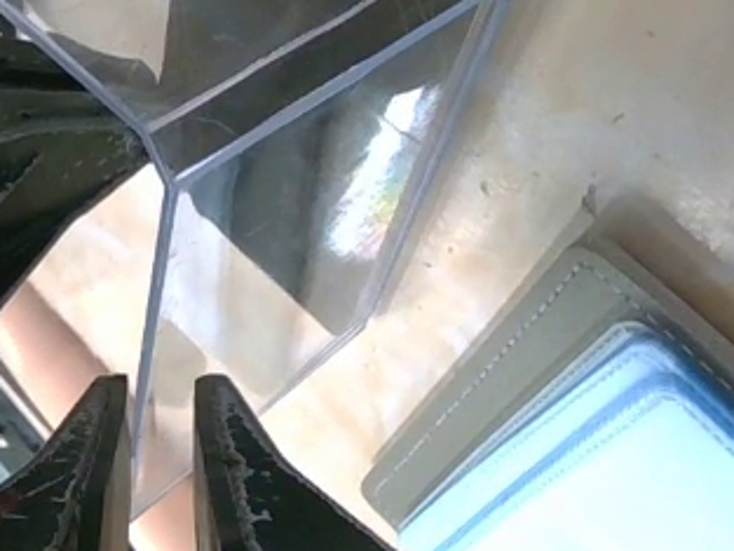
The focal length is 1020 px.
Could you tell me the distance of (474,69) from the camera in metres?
0.149

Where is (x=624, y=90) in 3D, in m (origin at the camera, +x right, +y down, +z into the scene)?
(0.032, -0.024, 0.136)

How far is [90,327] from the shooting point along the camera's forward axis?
304mm

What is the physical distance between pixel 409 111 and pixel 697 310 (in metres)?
0.050

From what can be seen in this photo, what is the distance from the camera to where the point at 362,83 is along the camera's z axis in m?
0.158

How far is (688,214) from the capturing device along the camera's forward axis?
0.459 feet

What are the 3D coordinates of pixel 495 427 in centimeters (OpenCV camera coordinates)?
(2.2, 2.7, 19.0)

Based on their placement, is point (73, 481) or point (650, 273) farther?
point (650, 273)

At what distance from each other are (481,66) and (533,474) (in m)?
0.068

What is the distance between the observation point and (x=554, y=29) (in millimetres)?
138

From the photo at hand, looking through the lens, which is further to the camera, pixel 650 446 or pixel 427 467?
pixel 427 467

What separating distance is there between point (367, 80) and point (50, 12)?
99 millimetres

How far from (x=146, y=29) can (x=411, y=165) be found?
0.066 metres

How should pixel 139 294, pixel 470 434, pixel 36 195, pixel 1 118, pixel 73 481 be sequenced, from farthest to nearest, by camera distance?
pixel 139 294
pixel 470 434
pixel 36 195
pixel 1 118
pixel 73 481

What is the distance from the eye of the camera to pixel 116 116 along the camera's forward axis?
0.171 meters

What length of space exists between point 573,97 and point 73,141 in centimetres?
8.0

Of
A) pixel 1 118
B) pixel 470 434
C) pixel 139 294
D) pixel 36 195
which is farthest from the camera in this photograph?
pixel 139 294

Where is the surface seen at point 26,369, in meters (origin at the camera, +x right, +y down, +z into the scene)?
(-0.112, 0.031, 0.322)

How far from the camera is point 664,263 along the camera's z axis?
0.482 ft

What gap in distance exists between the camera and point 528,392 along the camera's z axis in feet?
0.588

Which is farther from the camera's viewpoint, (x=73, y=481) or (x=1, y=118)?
(x=1, y=118)

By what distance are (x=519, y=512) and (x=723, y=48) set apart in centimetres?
9.0

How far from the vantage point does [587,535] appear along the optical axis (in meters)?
0.173
